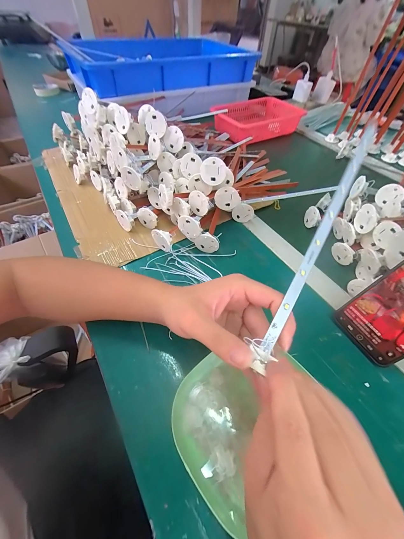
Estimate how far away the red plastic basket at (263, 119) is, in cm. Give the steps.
Endpoints: (214, 127), (305, 111)
True span ≈ 27.9 cm
Span in the image = √((305 − 214)² + (127 − 111)²) = 92 px
Focal length ≈ 220 px
Distance = focal length × true span / span in the image = 220 × 27.9 / 92 = 66.7 cm
